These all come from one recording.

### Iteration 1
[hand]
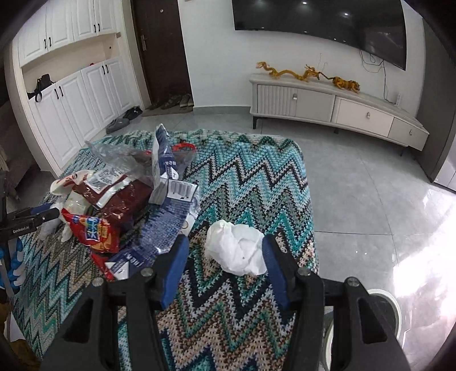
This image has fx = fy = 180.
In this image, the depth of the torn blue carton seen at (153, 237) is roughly 14.9 cm.

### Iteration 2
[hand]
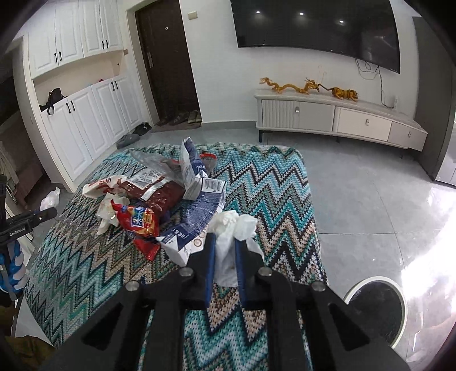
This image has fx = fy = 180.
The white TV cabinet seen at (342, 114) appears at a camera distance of 104.4 cm.
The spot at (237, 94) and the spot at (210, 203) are 149.4 cm apart.
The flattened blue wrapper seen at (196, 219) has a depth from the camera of 21.1 cm.
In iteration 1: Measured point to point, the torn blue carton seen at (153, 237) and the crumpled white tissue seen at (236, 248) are 7.7 cm apart.
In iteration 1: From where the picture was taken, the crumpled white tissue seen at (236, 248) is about 15.4 cm away.

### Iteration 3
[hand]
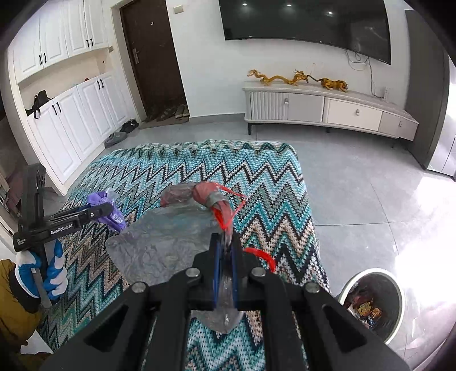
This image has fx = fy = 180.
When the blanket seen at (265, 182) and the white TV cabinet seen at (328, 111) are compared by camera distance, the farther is the white TV cabinet.
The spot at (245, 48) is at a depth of 107.2 cm.
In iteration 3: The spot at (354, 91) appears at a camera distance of 108.8 cm.
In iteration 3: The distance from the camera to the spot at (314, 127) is 139.3 cm.
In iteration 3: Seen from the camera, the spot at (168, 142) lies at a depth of 153.8 cm.
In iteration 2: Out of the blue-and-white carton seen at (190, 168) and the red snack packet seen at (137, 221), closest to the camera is the red snack packet.
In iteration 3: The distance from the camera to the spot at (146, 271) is 11.8 cm.
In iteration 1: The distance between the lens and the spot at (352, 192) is 79.6 cm.
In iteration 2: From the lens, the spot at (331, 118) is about 109.5 cm away.
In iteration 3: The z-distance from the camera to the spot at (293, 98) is 109.5 cm.
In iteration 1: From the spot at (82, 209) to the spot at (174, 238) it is 18.1 cm.
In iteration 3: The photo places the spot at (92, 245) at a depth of 24.2 cm.
